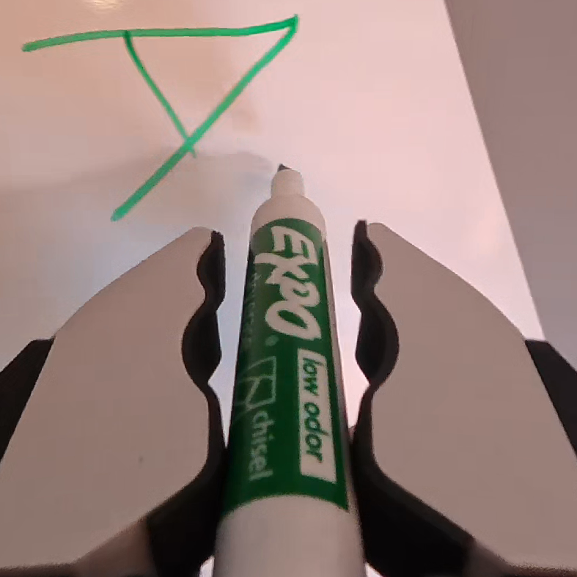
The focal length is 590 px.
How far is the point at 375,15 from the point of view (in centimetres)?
16.4

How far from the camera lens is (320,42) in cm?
16.2

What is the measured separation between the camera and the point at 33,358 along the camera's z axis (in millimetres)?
91

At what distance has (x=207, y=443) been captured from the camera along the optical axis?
0.08 meters
